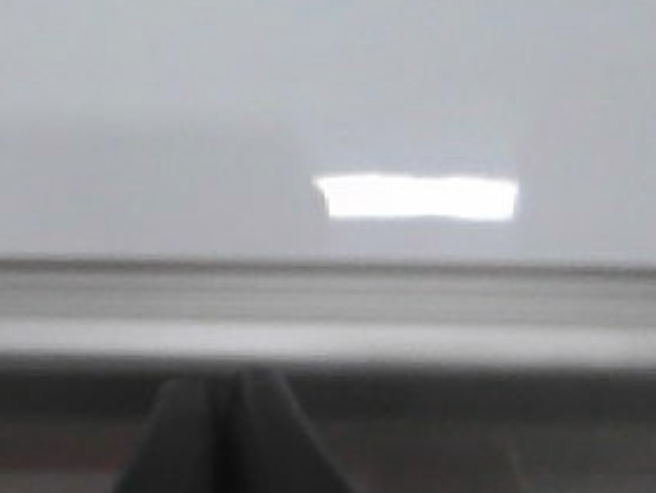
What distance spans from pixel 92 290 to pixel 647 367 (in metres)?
0.103

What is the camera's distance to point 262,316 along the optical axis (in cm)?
21.6

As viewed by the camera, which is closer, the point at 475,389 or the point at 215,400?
the point at 215,400

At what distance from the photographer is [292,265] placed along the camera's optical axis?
21.6cm

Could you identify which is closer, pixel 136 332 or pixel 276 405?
pixel 276 405

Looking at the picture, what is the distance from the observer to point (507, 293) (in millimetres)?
219

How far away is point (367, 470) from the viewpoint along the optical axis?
0.994ft

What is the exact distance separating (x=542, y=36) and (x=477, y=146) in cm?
2.4

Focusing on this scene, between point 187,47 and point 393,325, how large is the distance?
0.212 feet

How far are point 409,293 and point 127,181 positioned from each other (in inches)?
2.25

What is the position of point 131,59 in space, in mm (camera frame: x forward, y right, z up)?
(211, -37, 35)

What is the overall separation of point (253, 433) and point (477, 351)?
12.2 cm

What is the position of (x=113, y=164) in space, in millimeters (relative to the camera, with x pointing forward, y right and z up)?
(212, -40, 15)

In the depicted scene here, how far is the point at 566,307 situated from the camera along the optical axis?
21.9 centimetres

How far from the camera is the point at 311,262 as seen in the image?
0.710 ft

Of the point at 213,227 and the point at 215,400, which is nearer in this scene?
the point at 215,400

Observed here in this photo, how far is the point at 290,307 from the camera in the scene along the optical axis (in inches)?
8.52

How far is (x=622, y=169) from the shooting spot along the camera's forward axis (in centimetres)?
21.9

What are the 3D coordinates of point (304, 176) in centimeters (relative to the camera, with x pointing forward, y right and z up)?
(21.5, -0.4, 1.3)

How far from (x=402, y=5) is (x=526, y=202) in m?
0.043

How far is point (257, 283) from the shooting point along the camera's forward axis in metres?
0.216
